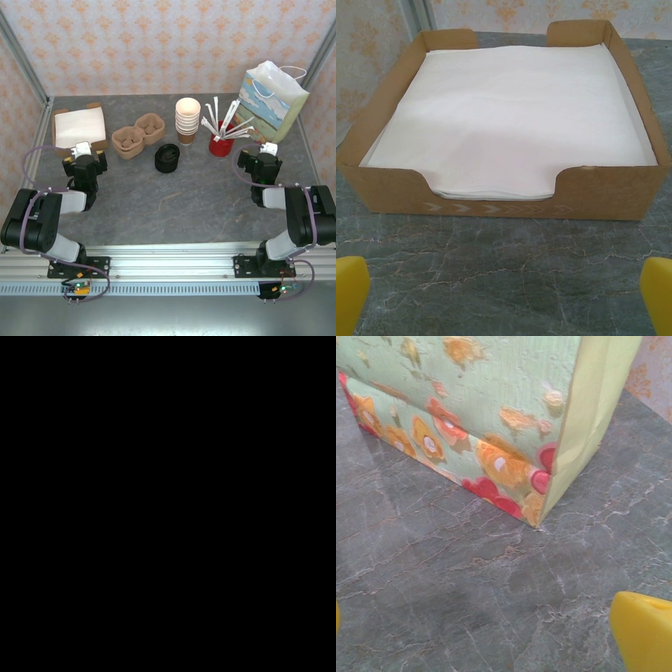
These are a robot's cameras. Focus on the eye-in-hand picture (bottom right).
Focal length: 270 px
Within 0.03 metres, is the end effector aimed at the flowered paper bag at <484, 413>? Nope.
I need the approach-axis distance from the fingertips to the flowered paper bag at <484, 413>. About 0.087 metres along the axis.
